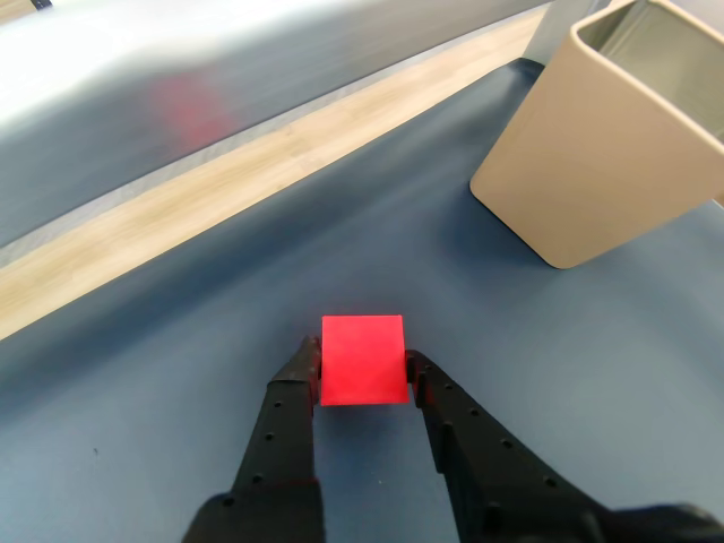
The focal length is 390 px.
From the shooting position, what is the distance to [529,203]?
0.703ft

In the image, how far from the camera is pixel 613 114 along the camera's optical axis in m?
0.15

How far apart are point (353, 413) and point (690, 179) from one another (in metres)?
0.17

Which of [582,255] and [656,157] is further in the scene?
[582,255]

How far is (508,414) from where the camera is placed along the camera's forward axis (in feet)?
0.64

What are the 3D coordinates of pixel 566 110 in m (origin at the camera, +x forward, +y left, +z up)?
(0.167, -0.088, 0.071)

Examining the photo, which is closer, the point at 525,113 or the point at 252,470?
the point at 252,470

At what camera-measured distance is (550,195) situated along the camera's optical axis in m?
0.20

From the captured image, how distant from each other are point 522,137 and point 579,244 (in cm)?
6.4

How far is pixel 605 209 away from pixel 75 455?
25.8 cm

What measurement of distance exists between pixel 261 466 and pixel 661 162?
174 millimetres

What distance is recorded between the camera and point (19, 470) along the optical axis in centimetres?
16.1

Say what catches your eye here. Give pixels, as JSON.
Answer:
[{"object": "small bright red cube", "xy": [362, 359]}]

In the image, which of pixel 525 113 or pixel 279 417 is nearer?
pixel 279 417

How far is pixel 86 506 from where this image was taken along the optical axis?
159mm

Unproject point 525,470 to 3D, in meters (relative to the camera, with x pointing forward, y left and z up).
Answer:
(0.084, -0.035, -0.041)

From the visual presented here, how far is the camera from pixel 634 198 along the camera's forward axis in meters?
0.17

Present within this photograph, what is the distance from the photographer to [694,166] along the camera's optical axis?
5.62 inches
